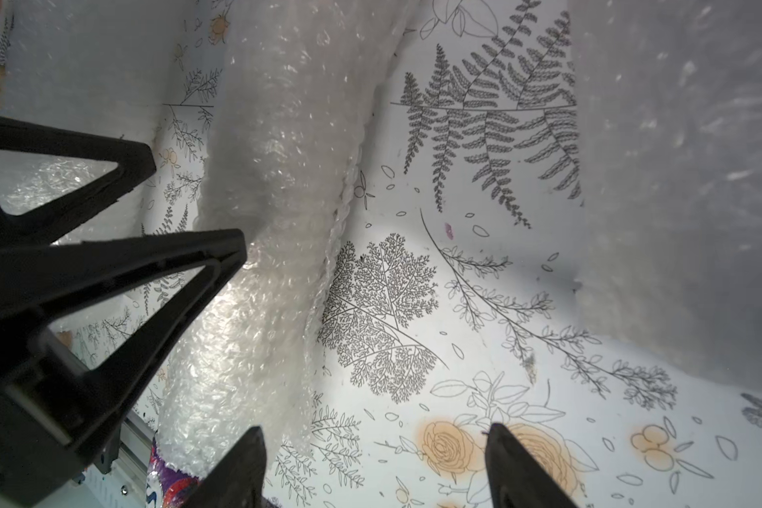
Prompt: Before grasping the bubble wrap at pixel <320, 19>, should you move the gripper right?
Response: no

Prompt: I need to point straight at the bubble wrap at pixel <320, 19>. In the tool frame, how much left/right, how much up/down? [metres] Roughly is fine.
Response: left: 0.02 meters, up: 0.11 meters

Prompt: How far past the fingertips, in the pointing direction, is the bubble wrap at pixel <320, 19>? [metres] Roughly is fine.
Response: about 0.11 meters

